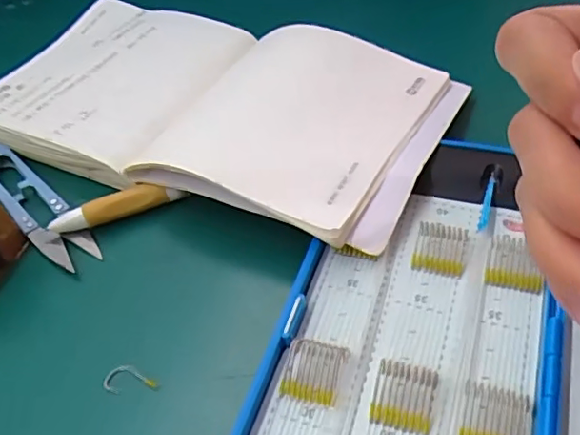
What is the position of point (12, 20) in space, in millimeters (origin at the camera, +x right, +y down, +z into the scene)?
(-217, -154, 444)

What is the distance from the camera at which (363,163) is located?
0.764 ft

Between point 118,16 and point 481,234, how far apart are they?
26.5cm

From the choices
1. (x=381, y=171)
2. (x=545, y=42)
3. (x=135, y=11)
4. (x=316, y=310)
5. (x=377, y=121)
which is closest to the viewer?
(x=545, y=42)

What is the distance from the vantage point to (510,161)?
23.7 centimetres

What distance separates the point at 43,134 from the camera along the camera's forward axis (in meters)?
0.280

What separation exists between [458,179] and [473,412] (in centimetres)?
10.2

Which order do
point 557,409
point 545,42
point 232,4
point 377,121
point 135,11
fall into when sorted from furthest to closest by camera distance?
point 232,4 → point 135,11 → point 377,121 → point 557,409 → point 545,42

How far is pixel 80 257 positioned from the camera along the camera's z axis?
247 millimetres

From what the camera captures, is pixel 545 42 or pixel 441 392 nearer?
pixel 545 42

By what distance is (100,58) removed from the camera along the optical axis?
32.4 cm

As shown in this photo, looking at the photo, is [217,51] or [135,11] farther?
[135,11]

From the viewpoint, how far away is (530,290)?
19.9 centimetres

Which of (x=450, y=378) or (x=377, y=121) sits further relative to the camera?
(x=377, y=121)

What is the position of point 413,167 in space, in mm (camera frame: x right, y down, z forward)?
(52, -21, 235)

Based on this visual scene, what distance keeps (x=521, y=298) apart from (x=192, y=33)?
0.782ft

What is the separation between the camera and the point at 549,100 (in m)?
0.140

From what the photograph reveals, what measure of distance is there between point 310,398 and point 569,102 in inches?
4.58

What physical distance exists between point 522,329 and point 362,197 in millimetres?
76

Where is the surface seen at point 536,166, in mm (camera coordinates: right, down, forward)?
(64, -13, 144)

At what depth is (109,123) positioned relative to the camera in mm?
283

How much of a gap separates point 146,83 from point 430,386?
0.216m

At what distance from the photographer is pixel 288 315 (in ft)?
0.655
